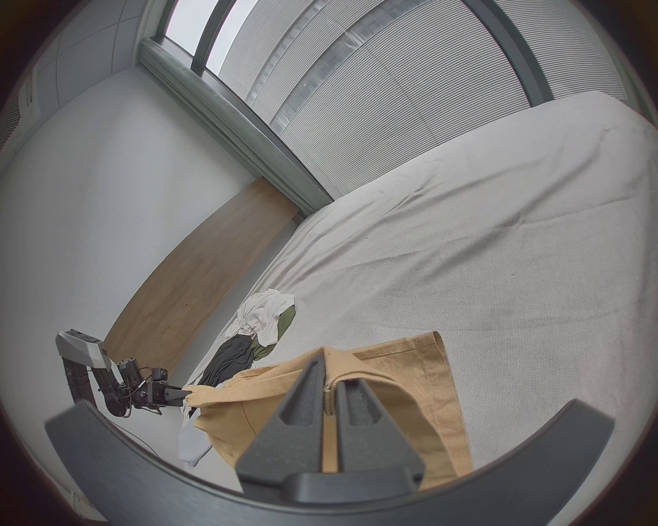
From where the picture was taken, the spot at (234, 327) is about 56 centimetres away.
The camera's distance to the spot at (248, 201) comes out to 111 centimetres.
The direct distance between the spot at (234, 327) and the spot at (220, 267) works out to 50 centimetres.
